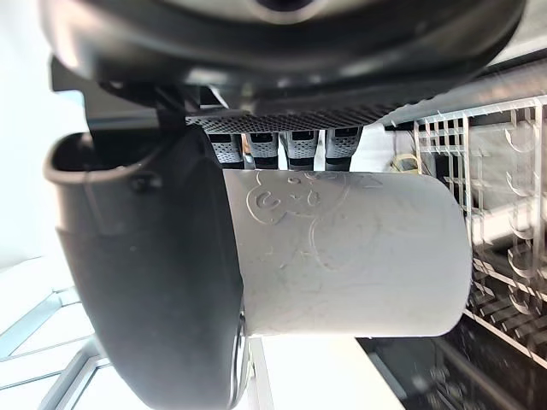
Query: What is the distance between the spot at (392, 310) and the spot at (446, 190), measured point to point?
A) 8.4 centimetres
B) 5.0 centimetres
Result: B
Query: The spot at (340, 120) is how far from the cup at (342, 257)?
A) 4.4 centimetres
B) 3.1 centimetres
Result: A
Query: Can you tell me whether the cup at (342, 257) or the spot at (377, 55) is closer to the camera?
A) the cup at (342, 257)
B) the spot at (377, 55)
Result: B
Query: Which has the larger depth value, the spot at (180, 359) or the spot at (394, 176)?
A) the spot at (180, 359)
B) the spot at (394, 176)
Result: B
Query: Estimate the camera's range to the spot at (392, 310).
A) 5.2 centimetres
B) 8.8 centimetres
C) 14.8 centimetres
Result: B
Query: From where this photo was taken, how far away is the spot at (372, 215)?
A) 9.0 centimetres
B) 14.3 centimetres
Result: A
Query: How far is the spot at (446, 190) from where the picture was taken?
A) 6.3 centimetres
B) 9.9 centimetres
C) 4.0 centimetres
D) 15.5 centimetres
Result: B
